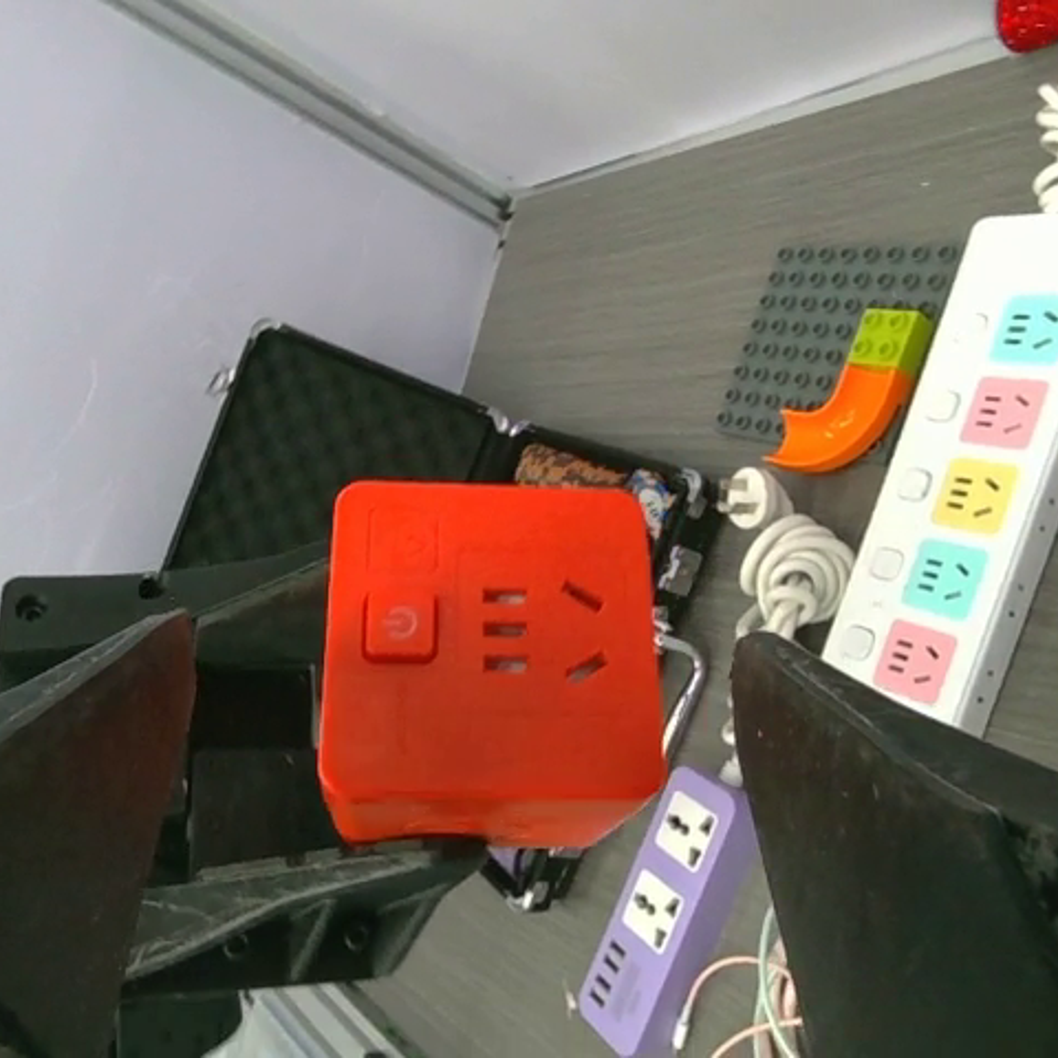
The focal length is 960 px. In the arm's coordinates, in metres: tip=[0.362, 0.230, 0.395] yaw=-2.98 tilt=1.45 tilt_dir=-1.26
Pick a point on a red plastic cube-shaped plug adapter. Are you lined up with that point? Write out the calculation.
Red plastic cube-shaped plug adapter: pixel (490, 710)
Spot straight below the gripper: (583, 678)
Error right in the picture: about -0.011 m
Error up in the picture: about -0.005 m
Picture right, in the arm's axes = (cos(yaw), sin(yaw)) = (cos(-2.98), sin(-2.98)) = (-0.987, -0.161)
Picture up, in the arm's axes = (-sin(yaw), cos(yaw)) = (0.161, -0.987)
Move = error right * picture right + error up * picture up = -0.011 * (-0.987, -0.161) + (-0.005) * (0.161, -0.987) = (0.010, 0.007) m
Target = tip + move = (0.362, 0.230) + (0.010, 0.007) = (0.372, 0.237) m
Distance to move = sqrt(0.010^2 + 0.007^2) = 0.012 m
Lined up (within 0.02 m)? 0.012 < 0.02, so yes
